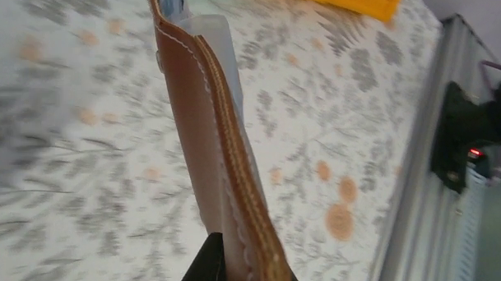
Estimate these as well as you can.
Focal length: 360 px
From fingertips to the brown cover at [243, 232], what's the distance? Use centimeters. 2.2 cm from the fingertips.
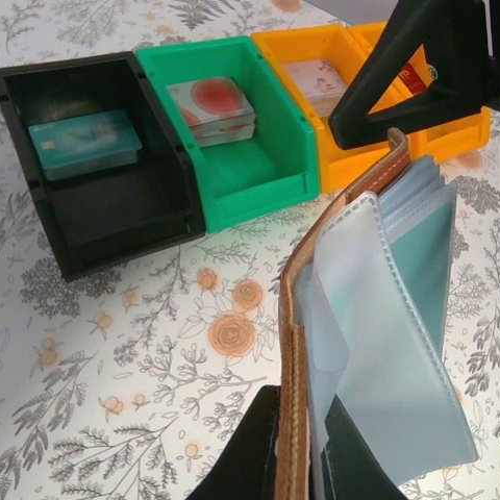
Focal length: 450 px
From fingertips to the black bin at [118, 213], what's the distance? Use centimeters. 36.5 cm from the fingertips.
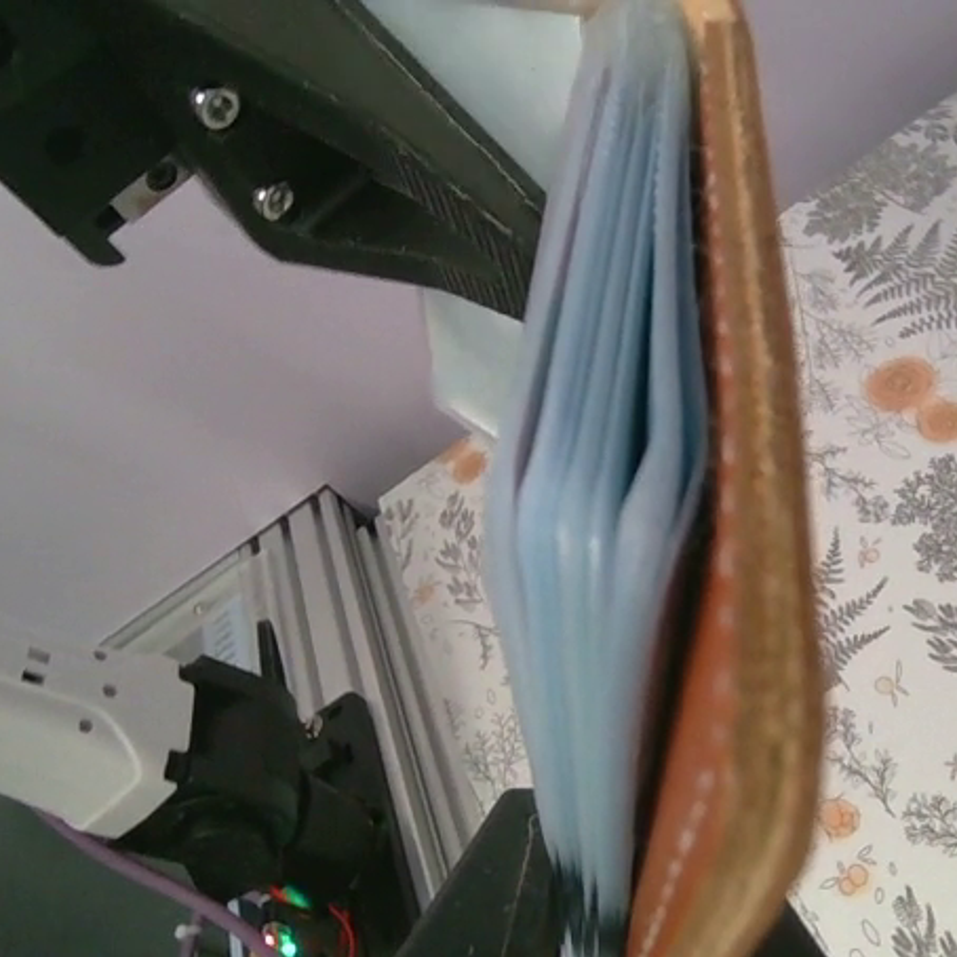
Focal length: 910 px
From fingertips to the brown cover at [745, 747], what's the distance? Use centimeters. 3.5 cm from the fingertips.
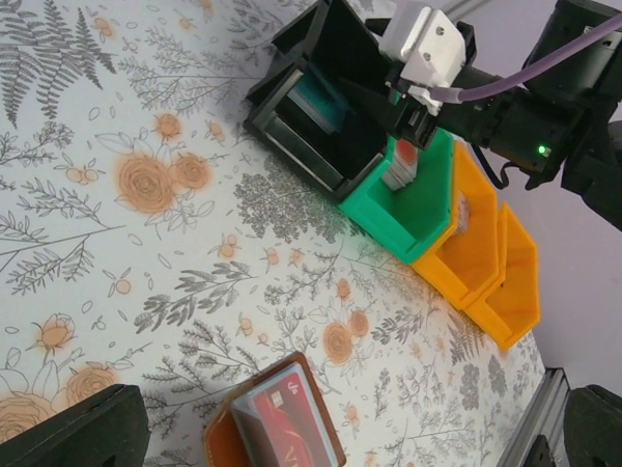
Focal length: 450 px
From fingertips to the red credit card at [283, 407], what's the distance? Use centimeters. 27.2 cm from the fingertips.
